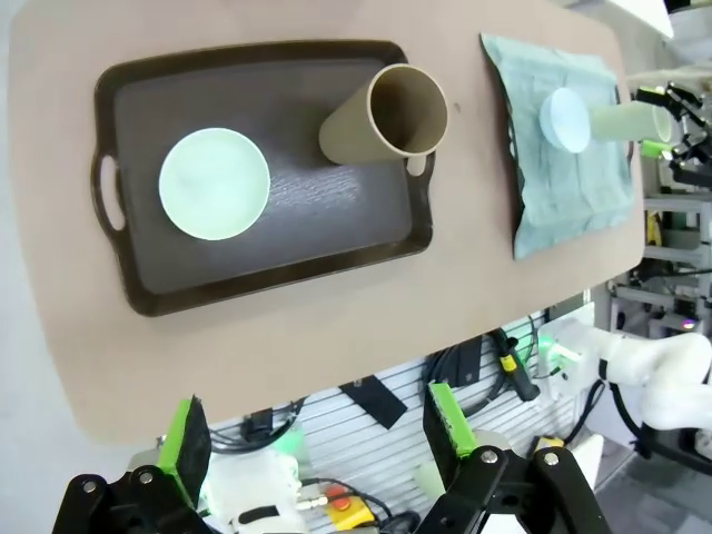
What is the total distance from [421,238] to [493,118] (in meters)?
0.243

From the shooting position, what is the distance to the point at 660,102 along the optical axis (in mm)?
365

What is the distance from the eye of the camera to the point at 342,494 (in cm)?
68.1

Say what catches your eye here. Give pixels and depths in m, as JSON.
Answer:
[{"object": "mint green bowl", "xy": [214, 185], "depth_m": 0.427}, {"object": "dark tray", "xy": [110, 121], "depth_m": 0.378}]

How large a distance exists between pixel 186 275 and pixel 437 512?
1.380ft

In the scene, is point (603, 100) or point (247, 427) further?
point (603, 100)

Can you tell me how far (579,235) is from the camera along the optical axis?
2.278ft

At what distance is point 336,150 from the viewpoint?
0.441m

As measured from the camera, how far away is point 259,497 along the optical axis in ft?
1.667

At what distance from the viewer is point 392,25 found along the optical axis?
496 millimetres

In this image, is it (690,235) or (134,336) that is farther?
(690,235)

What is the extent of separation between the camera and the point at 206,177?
1.376 feet

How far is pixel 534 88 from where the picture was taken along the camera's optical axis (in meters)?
0.593

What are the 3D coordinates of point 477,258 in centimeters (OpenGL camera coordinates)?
(20.1, 2.6, -60.1)

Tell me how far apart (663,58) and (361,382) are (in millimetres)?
3911

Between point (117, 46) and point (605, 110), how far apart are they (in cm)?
81.6

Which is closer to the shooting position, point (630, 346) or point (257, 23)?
point (257, 23)

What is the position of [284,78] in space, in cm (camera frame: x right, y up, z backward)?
(-7.7, 24.1, -45.1)
